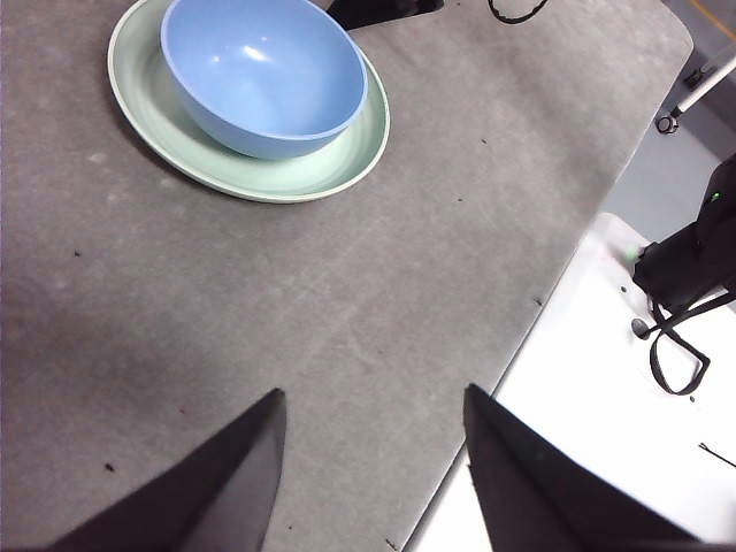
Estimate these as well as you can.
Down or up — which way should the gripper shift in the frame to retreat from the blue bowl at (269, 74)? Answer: down
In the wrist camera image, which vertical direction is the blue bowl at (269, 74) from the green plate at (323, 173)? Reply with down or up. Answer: up
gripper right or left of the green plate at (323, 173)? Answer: right
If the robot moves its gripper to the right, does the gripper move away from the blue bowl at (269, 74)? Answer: yes
